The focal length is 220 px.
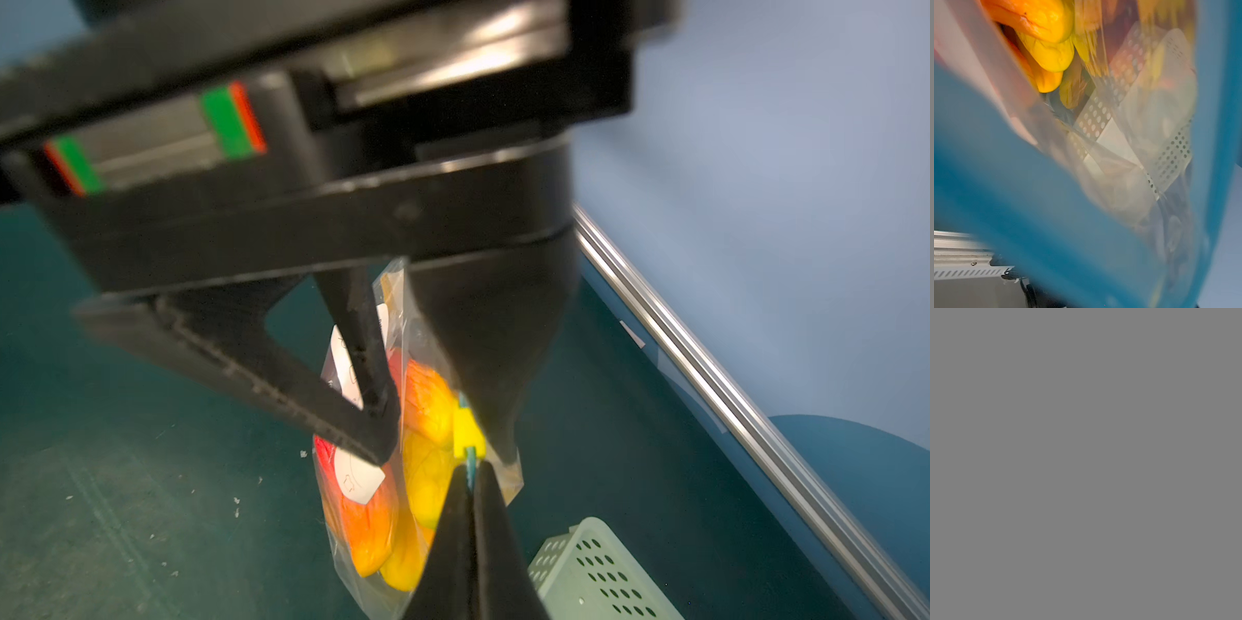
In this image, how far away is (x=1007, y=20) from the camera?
0.15 m

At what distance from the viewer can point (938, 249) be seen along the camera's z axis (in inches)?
17.66

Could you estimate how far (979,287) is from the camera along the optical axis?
57.8 cm

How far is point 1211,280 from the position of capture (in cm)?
51.6

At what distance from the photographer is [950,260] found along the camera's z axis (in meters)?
0.48

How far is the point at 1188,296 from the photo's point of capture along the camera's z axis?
0.08 meters

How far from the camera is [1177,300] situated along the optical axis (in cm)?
6.3

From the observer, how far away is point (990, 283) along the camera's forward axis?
581 millimetres

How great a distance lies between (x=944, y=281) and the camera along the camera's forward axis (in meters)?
0.51
